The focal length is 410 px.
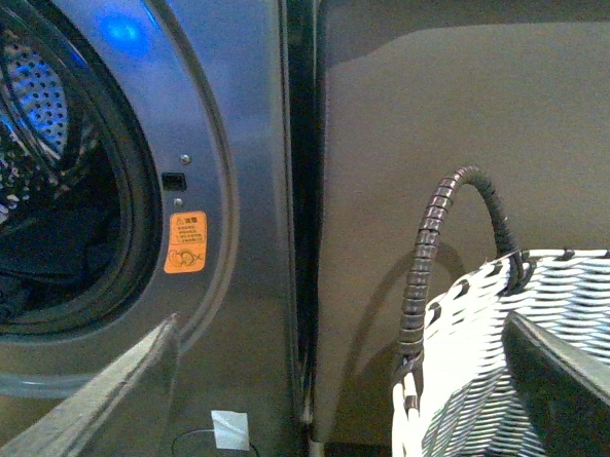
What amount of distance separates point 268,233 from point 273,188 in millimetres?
42

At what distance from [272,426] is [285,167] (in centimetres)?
31.1

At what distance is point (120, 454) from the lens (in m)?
0.072

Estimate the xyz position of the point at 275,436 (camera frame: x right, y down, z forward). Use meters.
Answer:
(-0.035, 0.245, 0.474)

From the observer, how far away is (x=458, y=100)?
30.3 cm

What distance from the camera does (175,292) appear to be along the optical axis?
1.267 ft

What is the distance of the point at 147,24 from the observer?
268mm

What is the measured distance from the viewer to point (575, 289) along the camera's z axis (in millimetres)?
328

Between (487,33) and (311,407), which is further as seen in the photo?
(311,407)

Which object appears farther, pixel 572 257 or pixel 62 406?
pixel 572 257

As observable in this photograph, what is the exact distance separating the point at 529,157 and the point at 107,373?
333mm

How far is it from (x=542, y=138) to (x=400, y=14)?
0.142 m

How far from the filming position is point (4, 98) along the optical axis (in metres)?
0.729

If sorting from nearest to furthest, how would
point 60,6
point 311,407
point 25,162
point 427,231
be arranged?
point 427,231, point 60,6, point 311,407, point 25,162

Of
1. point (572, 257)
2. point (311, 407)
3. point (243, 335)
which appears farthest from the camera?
point (311, 407)

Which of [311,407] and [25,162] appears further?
[25,162]

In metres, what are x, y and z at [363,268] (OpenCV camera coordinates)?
(0.055, 0.038, 0.384)

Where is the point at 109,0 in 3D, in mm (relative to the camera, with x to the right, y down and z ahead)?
(-126, -148, 262)

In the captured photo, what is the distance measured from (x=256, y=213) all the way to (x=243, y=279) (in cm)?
7.0

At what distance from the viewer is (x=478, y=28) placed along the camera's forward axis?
280mm

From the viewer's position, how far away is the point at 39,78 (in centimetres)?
73.4

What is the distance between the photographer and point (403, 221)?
1.168 feet

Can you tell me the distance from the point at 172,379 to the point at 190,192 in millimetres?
256
